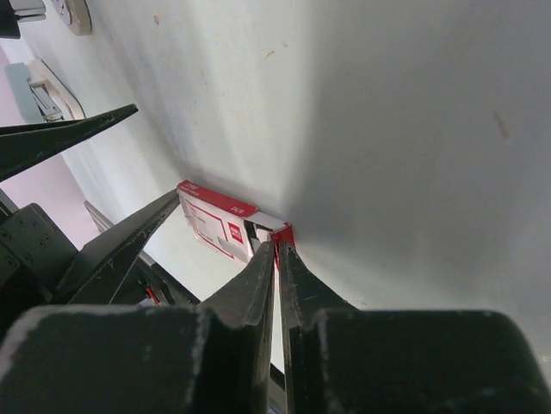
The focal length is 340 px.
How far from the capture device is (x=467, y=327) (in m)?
0.033

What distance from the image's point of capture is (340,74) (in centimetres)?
8.9

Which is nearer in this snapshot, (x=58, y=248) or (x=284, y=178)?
(x=284, y=178)

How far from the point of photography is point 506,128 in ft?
0.216

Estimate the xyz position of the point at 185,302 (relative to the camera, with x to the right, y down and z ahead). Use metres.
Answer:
(-0.111, 0.110, 0.398)

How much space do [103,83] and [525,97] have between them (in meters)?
0.262

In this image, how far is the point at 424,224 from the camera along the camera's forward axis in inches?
3.62

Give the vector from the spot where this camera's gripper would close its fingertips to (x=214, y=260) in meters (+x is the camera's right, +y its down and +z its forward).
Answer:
(-0.047, 0.021, 0.101)

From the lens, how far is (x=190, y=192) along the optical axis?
18.3 cm

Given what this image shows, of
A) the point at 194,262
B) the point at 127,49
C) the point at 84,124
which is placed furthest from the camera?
the point at 194,262

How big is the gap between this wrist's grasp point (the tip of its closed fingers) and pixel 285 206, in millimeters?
21

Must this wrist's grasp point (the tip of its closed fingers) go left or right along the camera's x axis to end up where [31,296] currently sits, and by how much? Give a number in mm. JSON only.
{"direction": "left", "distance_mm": 103}

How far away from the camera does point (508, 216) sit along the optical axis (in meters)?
0.074

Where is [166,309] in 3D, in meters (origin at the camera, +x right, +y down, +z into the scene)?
(-0.012, 0.010, 0.035)

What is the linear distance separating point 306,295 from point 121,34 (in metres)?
0.175

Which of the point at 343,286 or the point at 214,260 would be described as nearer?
the point at 343,286

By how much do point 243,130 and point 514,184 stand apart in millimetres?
96

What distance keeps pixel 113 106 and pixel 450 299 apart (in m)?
0.259

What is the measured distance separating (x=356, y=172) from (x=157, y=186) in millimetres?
203

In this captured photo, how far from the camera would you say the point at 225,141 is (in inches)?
5.97

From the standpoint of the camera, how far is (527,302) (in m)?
0.080

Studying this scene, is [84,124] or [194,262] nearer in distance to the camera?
[84,124]

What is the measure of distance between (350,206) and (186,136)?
10.8 cm

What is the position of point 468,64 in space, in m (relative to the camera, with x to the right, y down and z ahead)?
(0.037, -0.029, 0.065)

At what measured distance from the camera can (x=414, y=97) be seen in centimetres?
7.7

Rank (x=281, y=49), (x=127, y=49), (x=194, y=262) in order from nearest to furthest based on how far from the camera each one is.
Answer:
(x=281, y=49)
(x=127, y=49)
(x=194, y=262)

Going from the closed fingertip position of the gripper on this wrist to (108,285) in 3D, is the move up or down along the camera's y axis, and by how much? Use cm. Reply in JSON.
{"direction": "down", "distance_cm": 1.9}
